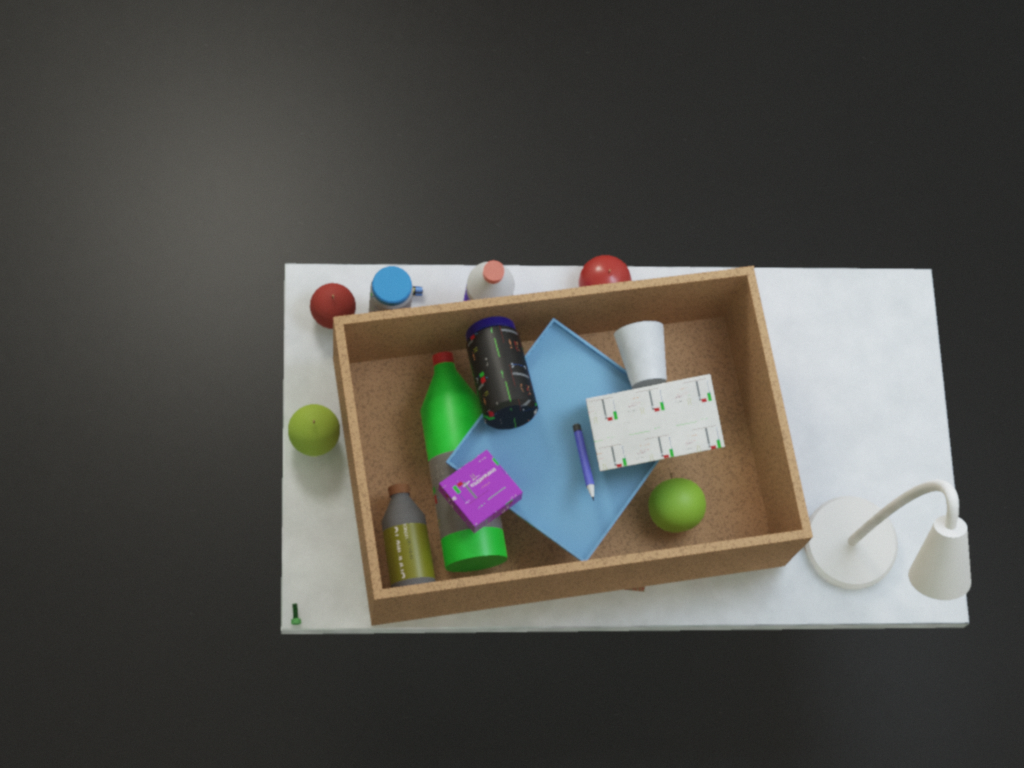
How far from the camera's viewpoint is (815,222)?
3.674m

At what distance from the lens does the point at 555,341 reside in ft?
8.890

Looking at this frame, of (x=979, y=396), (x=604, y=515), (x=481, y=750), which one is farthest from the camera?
(x=979, y=396)

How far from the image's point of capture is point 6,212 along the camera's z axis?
3527mm

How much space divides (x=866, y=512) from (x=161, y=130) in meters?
1.585

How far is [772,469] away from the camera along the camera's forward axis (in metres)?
2.713

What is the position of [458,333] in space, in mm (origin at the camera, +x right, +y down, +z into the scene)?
(-77, -72, 2748)

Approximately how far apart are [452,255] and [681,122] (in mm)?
532

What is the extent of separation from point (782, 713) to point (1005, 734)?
40.0 centimetres

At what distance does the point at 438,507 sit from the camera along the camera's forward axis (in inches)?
105.34

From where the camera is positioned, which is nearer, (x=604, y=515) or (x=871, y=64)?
(x=604, y=515)

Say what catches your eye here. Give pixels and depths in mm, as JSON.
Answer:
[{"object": "box", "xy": [655, 422], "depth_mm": 2613}, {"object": "bottle", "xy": [406, 540], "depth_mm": 2652}]

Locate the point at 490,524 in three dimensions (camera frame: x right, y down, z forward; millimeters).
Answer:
(-30, 194, 2651)

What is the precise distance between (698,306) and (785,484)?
31.4 centimetres

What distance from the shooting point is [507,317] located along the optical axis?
8.920ft

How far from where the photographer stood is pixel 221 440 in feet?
11.236

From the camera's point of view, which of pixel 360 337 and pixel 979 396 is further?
pixel 979 396

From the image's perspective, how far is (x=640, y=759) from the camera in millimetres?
3310
